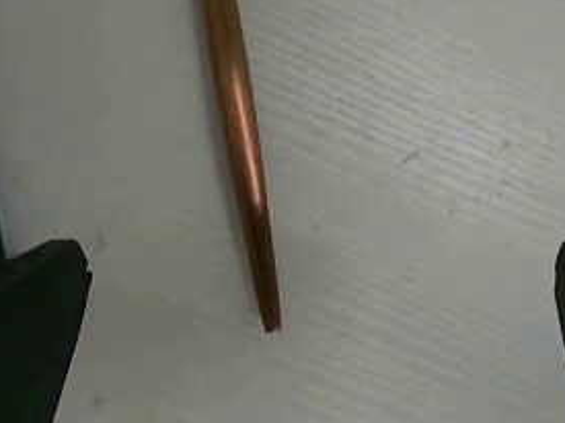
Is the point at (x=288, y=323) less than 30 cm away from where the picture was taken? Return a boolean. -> True
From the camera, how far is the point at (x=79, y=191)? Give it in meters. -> That's 0.198 m.
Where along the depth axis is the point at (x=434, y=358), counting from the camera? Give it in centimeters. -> Looks like 22.1 cm.
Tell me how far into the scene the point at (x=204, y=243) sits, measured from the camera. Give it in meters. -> Roughly 0.205 m.
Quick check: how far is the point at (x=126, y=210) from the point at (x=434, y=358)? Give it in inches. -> That's roughly 3.6 in.
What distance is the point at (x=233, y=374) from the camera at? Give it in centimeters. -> 20.9 cm, roughly.
